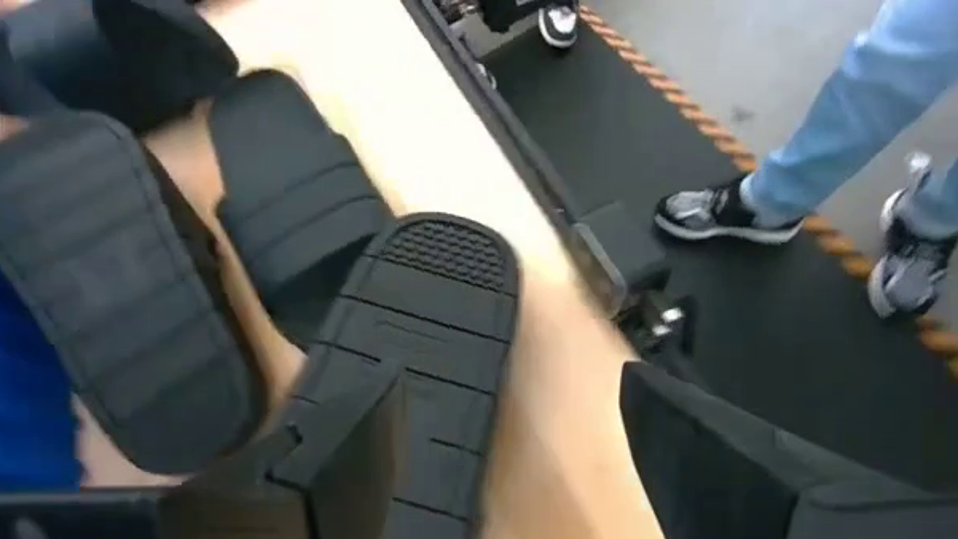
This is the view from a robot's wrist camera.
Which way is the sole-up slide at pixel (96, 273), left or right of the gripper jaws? Looks like left.
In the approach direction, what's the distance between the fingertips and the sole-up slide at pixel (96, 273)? 17.3 centimetres or so.
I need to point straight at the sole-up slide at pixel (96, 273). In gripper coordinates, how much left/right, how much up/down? It's 21.6 centimetres left and 3.2 centimetres down in the gripper's frame.
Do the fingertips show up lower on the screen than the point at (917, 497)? No.
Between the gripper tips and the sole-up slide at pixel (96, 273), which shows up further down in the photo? In the photo, the gripper tips appear further down.
